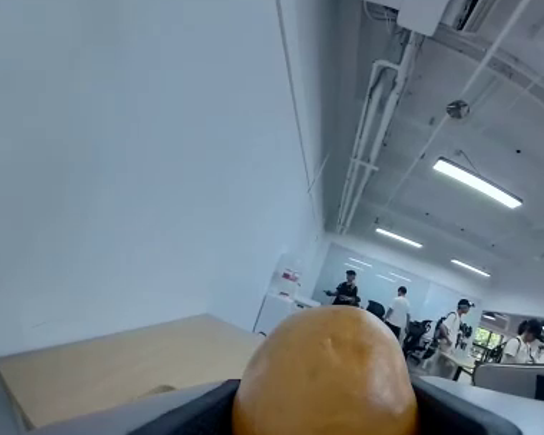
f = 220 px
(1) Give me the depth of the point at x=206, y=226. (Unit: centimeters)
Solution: 92.5 centimeters
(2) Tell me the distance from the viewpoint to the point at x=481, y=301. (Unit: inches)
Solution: 132.9 inches
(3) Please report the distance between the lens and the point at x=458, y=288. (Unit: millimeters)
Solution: 3619 millimeters
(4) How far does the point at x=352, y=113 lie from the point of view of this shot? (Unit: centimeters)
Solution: 254.3 centimeters
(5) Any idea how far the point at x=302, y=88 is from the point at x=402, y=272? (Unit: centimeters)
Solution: 442.5 centimeters
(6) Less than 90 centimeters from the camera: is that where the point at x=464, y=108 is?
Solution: no
